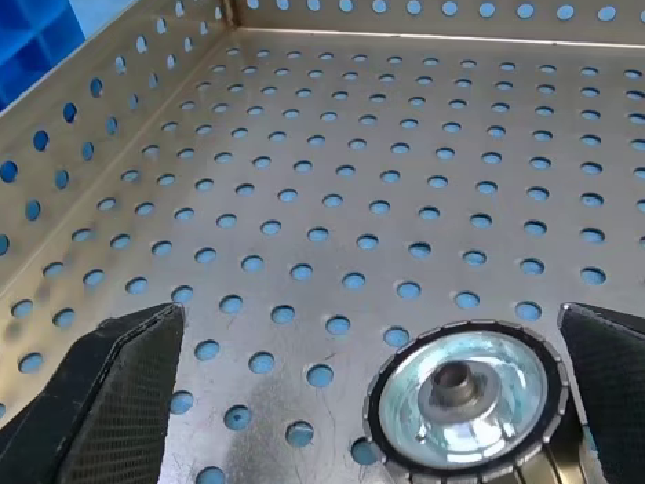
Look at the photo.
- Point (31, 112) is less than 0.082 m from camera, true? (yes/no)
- no
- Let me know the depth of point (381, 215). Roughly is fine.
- I'd say 0.18 m.
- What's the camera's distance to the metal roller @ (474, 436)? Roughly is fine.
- Its depth is about 0.09 m.
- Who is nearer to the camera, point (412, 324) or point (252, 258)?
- Closer: point (412, 324)
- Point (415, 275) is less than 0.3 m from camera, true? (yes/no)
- yes
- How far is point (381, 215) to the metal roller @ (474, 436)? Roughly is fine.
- I get 0.10 m.
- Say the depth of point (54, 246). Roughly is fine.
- Roughly 0.18 m from the viewpoint.
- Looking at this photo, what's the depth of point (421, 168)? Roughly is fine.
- About 0.19 m.
